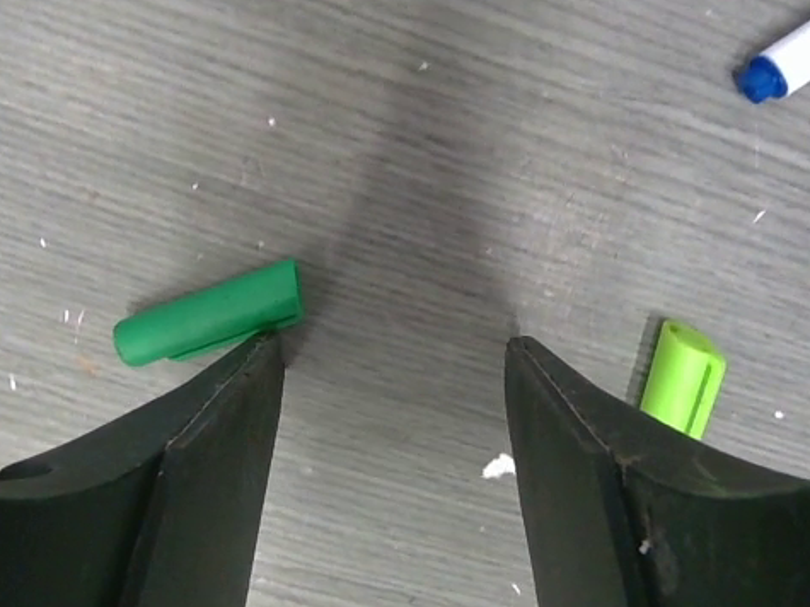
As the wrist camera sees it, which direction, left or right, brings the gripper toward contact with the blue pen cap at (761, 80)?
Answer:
right
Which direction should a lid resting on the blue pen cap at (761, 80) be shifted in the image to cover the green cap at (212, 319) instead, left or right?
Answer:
left
